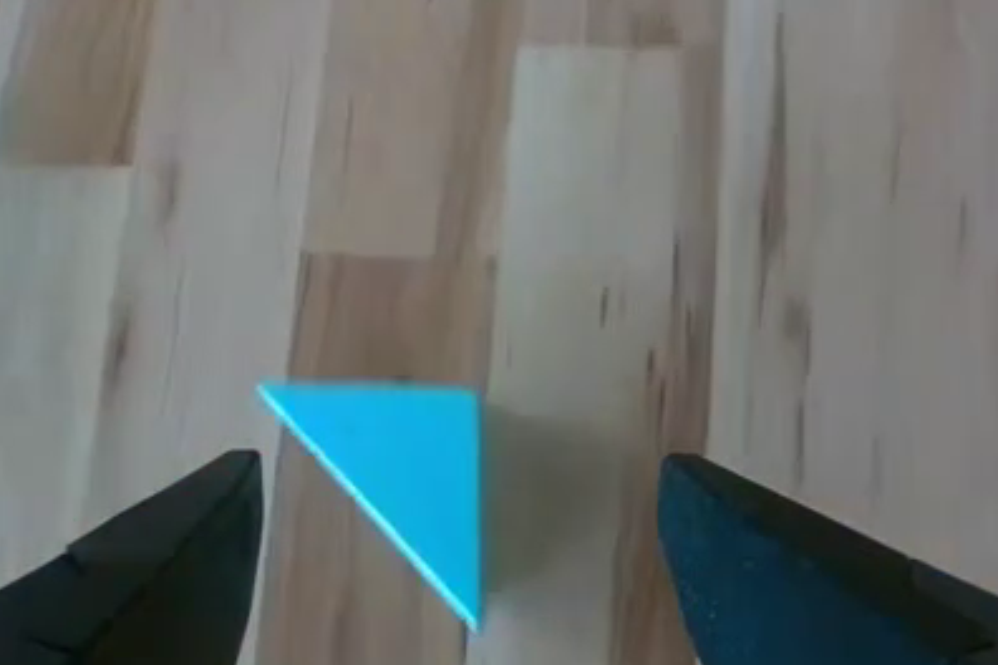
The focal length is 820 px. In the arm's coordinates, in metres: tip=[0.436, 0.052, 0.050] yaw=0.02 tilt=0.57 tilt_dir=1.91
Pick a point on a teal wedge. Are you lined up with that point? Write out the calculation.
Teal wedge: pixel (401, 489)
Spot straight below the gripper: (509, 500)
Offset right in the picture: about -0.017 m
Offset up in the picture: about 0.001 m
Picture right, in the arm's axes = (cos(yaw), sin(yaw)) = (cos(0.02), sin(0.02)) = (1.000, 0.020)
Picture up, in the arm's axes = (-sin(yaw), cos(yaw)) = (-0.020, 1.000)
Move = offset right * picture right + offset up * picture up = -0.017 * (1.000, 0.020) + 0.001 * (-0.020, 1.000) = (-0.017, 0.001) m
New position = tip + move = (0.436, 0.052) + (-0.017, 0.001) = (0.419, 0.053) m
Length of the move = sqrt((-0.017)^2 + 0.001^2) = 0.017 m
Lined up (within 0.02 m)? 0.017 < 0.02, so yes
